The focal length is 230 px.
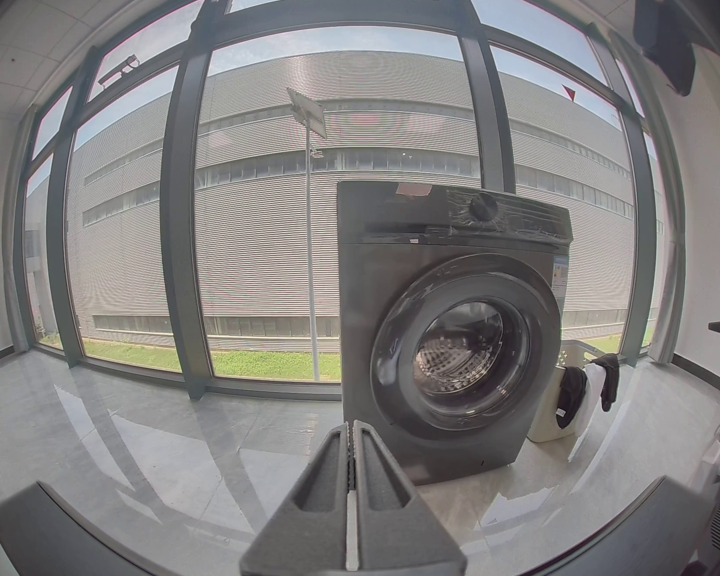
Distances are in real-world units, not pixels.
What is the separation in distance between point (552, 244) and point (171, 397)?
5.559 ft

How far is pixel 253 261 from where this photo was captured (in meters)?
0.997

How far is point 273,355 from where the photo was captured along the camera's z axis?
3.552 feet

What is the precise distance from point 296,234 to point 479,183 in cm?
89.3

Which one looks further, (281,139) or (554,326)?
(281,139)

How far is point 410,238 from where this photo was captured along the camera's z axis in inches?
16.81

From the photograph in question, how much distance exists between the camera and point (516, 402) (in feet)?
1.634

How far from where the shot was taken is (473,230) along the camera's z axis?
0.429 m

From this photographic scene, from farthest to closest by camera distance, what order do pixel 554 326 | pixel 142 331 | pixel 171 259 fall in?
pixel 142 331 > pixel 171 259 > pixel 554 326

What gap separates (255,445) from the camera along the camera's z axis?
69.8 cm

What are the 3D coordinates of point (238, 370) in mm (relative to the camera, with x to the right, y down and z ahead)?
(-650, 438, 1075)

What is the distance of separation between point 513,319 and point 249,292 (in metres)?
1.040

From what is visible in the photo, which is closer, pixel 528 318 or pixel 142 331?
pixel 528 318

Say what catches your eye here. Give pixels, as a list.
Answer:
- windows [259,230]

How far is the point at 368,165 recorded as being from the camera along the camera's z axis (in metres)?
0.953

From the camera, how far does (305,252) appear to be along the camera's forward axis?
39.30 inches

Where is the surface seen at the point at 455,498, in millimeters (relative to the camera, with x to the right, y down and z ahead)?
(299, 624, 489)

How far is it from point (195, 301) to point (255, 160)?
751 millimetres
